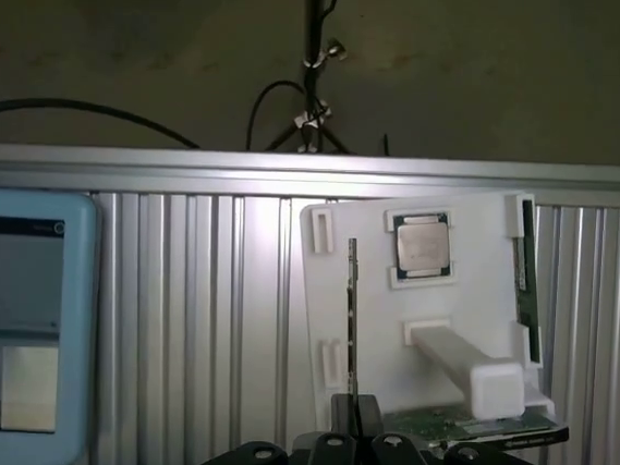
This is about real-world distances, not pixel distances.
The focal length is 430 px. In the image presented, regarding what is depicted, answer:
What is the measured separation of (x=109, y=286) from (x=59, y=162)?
11.1 cm

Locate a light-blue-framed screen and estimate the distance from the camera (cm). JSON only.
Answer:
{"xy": [19, 340], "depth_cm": 32.8}

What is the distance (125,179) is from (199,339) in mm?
148

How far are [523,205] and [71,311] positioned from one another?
0.365m

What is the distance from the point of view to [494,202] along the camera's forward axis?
1.194 feet

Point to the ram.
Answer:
(352,307)

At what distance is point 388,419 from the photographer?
1.116 feet

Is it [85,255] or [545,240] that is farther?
[545,240]

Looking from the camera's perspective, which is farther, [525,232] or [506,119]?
[506,119]

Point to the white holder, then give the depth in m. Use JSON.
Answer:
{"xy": [454, 307], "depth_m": 0.362}

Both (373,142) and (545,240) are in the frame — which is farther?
(373,142)

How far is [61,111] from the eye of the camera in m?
1.216

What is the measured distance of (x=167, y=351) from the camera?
362 millimetres

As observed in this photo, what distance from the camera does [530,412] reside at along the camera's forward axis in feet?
1.040

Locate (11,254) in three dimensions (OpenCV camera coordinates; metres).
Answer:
(-0.226, 0.017, 0.327)

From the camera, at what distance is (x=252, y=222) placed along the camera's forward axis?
14.43 inches

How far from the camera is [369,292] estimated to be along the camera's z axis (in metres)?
0.361

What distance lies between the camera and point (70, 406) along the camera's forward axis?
32.5 cm

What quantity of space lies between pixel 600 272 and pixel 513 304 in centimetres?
8.9

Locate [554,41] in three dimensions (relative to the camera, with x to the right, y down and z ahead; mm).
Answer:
(722, -564, 1253)

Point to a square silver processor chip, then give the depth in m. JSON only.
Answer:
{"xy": [422, 245], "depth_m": 0.349}
